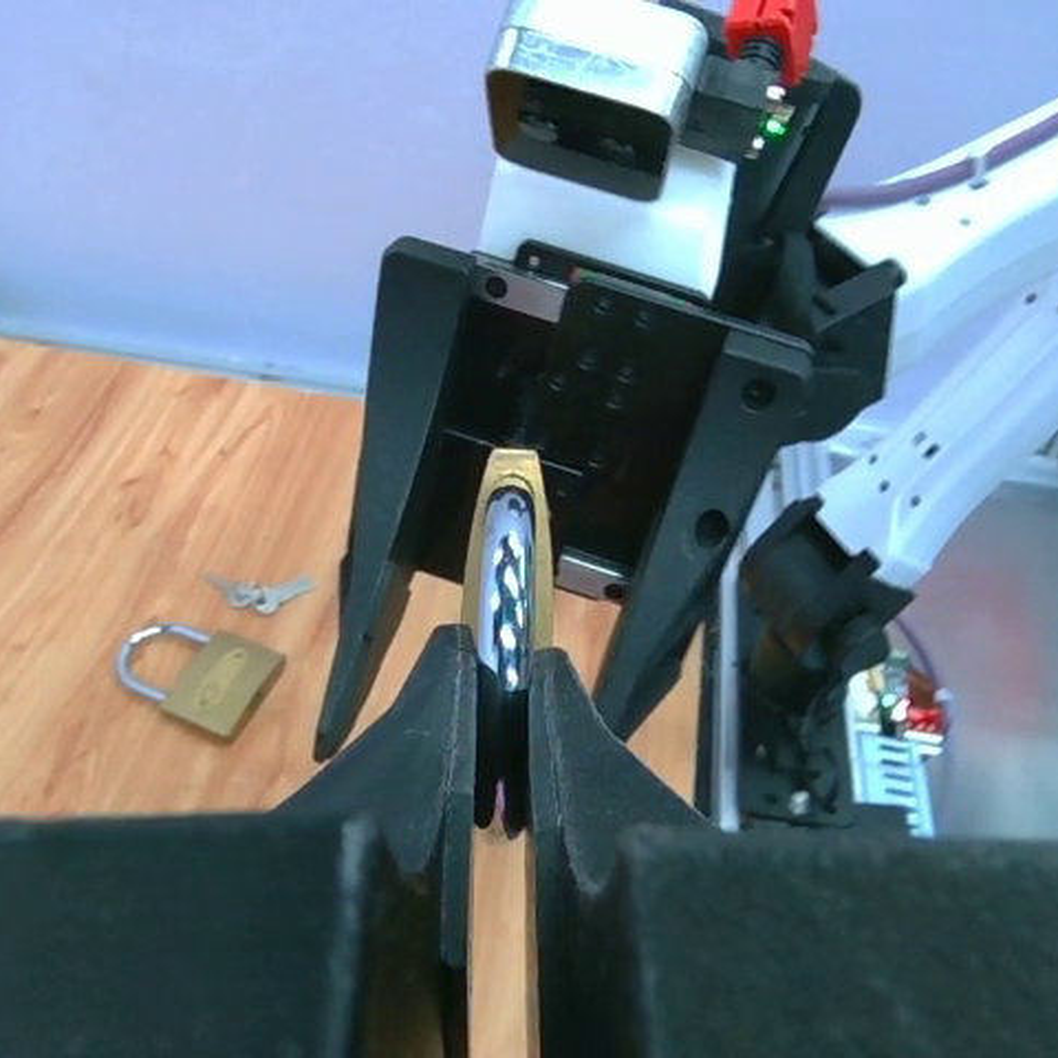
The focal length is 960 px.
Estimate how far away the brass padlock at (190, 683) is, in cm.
60.8
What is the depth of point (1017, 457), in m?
0.473
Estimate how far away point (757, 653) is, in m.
0.603
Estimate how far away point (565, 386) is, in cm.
23.4
